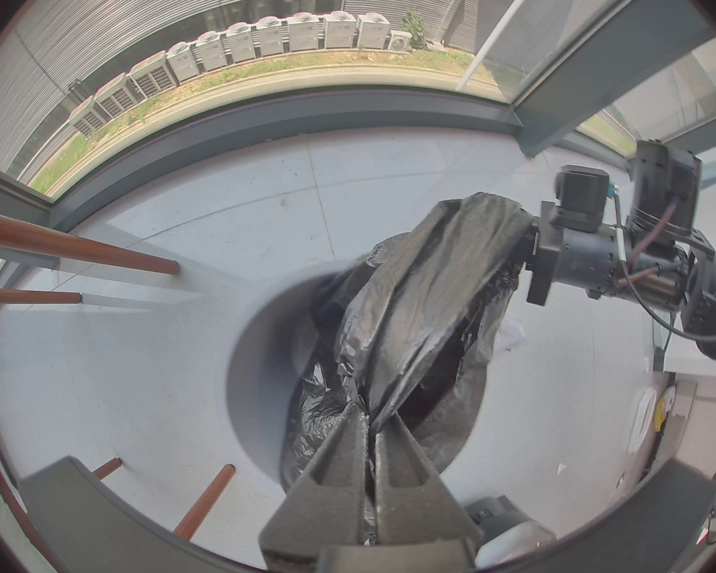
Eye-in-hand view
The estimated depth of the surface at (248, 155) from the camera is 391 mm.
Of the surface at (250, 124) and the surface at (475, 155), nearest the camera position is the surface at (250, 124).
Weighing the surface at (508, 430) against the surface at (301, 115) for camera distance, the nearer is the surface at (301, 115).
Looking through the camera, the surface at (225, 295) is about 363 mm away.
The distance separating the surface at (225, 295) and the surface at (508, 430) is roughly 726 mm.
In camera coordinates, the surface at (321, 225) has a depth of 402 mm.
